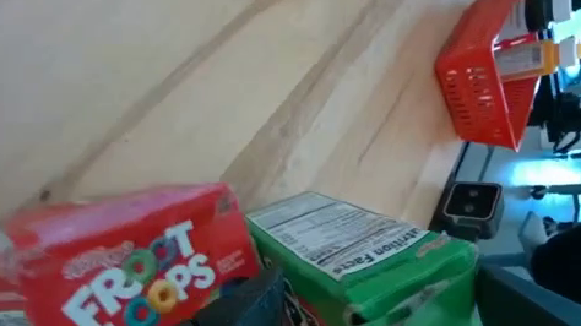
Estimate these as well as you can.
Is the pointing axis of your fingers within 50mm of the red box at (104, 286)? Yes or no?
no

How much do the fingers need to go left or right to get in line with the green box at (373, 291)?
2mm left

